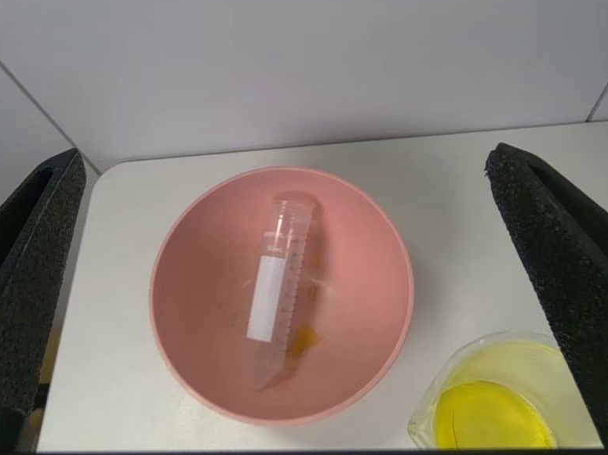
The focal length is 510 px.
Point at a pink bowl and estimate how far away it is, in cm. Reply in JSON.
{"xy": [207, 259], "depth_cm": 34.1}
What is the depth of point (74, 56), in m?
0.330
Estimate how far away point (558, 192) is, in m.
0.097
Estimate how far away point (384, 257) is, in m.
0.295
